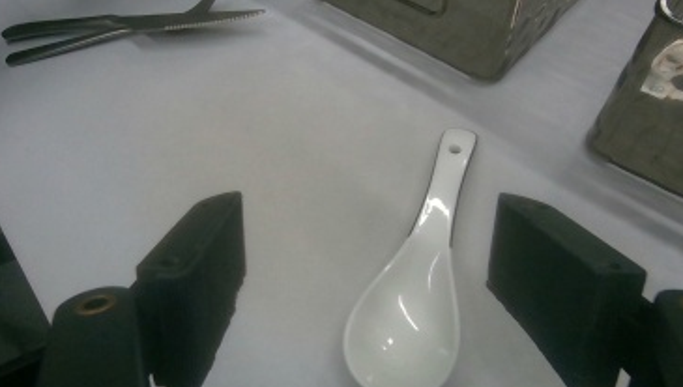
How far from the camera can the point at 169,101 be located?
26.0cm

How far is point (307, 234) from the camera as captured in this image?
0.657 feet

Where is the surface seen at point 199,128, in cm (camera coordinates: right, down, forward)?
(-8.7, -4.0, 24.5)

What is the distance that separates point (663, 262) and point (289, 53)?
0.741ft

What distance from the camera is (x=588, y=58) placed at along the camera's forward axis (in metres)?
0.224

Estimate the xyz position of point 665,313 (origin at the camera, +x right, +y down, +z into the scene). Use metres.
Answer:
(0.048, 0.018, 0.062)

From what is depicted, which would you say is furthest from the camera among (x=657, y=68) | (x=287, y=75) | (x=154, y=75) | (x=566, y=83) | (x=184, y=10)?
(x=184, y=10)

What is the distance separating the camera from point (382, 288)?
171 mm

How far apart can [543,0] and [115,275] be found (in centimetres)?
25.7

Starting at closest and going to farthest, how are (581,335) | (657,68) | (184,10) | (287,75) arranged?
(581,335)
(657,68)
(287,75)
(184,10)

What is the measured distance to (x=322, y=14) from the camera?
0.910 ft

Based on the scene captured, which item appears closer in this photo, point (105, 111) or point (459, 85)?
point (459, 85)

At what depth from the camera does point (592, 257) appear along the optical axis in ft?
0.231

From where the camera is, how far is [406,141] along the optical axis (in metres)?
0.217

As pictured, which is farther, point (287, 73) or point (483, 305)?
point (287, 73)

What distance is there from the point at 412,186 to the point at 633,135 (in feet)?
0.309

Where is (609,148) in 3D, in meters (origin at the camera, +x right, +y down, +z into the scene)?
(0.121, -0.020, 0.186)

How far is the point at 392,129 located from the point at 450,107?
3.4 centimetres

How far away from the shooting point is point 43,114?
0.274 m

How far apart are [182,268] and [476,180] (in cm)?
16.3

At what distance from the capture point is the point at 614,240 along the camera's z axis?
0.176 meters

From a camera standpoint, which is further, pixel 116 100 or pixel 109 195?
pixel 116 100

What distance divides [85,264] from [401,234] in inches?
6.56
